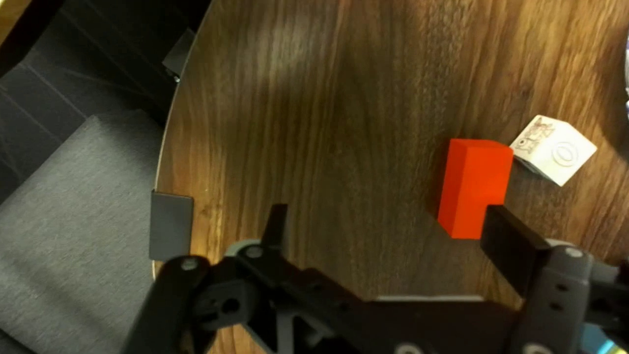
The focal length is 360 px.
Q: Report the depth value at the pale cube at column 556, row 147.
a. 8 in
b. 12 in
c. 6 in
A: a
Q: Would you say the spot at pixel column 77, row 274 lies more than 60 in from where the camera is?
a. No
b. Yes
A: a
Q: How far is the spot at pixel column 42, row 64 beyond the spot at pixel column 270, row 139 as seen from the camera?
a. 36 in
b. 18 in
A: a
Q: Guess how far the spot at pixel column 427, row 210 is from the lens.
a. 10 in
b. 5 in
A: a
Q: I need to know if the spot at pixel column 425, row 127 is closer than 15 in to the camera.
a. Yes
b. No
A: a
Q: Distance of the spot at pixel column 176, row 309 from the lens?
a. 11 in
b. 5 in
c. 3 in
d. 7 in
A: c
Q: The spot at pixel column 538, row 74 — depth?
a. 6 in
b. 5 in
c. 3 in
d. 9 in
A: d
